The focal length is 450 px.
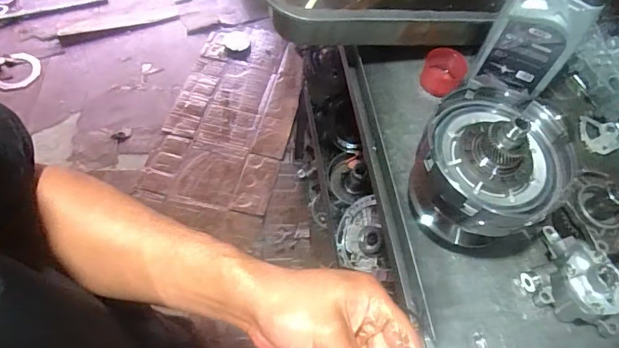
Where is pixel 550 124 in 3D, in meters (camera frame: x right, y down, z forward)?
(0.290, -0.060, 0.522)

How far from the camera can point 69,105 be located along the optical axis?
1.895 m

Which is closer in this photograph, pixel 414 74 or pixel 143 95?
pixel 414 74

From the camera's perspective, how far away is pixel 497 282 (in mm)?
602

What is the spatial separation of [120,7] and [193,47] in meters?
0.583

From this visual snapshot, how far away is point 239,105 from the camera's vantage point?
186.7 cm

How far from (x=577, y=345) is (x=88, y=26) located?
2319 mm

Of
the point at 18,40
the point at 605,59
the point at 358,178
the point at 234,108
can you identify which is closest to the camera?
the point at 605,59

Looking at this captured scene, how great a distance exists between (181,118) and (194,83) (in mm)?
209

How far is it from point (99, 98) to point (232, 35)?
631mm

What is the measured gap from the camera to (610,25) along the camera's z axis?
75.8 cm

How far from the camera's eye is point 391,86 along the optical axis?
757 millimetres

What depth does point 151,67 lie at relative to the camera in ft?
6.549

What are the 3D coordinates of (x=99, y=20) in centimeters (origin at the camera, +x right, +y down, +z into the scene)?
(-101.6, -75.3, 223.8)

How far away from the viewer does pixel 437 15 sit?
2.177 feet

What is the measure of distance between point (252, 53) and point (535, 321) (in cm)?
173.1

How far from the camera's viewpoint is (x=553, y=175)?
521 mm

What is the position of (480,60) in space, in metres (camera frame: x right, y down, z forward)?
(0.276, -0.184, 0.701)

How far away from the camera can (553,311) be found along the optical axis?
58.5 centimetres

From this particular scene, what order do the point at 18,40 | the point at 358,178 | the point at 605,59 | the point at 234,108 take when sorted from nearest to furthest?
the point at 605,59
the point at 358,178
the point at 234,108
the point at 18,40

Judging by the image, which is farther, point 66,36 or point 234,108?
point 66,36

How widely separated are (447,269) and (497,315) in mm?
82

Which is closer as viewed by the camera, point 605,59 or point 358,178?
point 605,59
